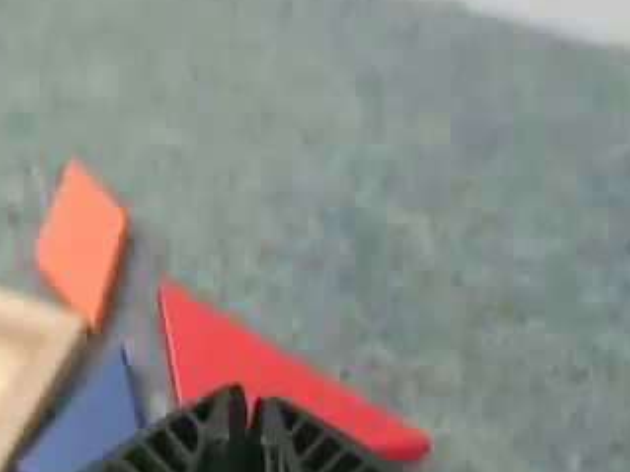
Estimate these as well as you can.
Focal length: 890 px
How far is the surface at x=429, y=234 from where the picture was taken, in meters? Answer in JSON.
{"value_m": 0.31}
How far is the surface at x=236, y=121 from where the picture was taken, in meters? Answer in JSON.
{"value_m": 0.34}
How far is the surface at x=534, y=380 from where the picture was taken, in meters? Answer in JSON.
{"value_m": 0.28}
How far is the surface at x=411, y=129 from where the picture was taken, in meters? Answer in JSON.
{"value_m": 0.35}
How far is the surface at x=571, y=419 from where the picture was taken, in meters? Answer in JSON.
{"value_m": 0.27}
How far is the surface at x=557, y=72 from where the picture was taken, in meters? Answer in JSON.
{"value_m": 0.40}
